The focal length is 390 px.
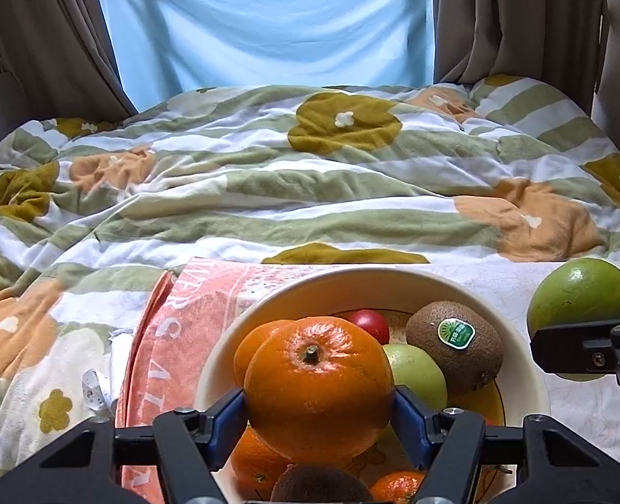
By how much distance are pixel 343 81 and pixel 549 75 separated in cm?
75.5

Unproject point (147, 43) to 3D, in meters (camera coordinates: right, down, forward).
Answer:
(-0.613, -0.817, 1.252)

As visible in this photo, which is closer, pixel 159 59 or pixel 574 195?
pixel 574 195

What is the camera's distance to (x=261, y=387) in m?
0.125

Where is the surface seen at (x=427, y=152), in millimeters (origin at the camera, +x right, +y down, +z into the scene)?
(235, -207, 754)

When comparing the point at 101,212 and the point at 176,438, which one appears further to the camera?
the point at 101,212

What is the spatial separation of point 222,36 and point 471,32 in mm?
849

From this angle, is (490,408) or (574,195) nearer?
(490,408)

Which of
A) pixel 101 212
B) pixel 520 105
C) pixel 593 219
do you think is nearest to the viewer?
pixel 593 219

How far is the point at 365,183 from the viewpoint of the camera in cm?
73.4

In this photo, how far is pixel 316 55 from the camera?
1.306 m

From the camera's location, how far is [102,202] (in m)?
0.811

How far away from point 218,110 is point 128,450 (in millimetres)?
1094

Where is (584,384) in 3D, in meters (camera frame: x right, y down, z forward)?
(0.193, 0.086, 0.213)

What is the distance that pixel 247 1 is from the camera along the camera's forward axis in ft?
3.866

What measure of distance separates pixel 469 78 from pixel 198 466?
4.344 feet

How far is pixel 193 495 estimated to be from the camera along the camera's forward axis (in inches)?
2.38

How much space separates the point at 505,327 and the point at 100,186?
88.8 centimetres

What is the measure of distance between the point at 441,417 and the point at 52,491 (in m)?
0.099

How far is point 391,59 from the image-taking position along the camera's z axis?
4.285 ft

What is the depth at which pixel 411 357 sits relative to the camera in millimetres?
186

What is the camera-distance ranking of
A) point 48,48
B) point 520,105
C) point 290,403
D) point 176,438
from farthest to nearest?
point 48,48 > point 520,105 > point 290,403 > point 176,438

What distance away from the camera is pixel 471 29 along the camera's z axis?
39.15 inches
